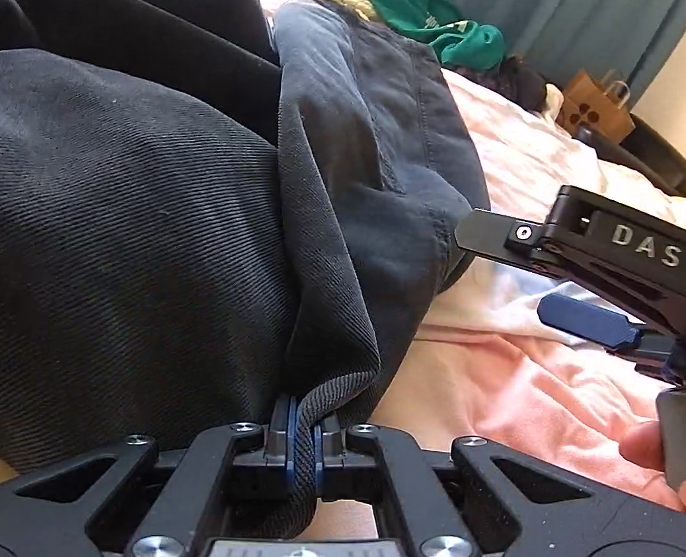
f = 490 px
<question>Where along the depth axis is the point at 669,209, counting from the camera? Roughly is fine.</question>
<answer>91 cm</answer>
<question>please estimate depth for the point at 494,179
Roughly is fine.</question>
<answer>51 cm</answer>
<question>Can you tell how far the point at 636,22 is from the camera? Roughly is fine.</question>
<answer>168 cm</answer>
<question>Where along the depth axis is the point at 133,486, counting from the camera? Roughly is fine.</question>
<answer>8 cm</answer>
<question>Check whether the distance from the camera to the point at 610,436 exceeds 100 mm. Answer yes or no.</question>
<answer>Yes</answer>
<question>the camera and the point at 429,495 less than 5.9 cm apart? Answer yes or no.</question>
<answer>No</answer>
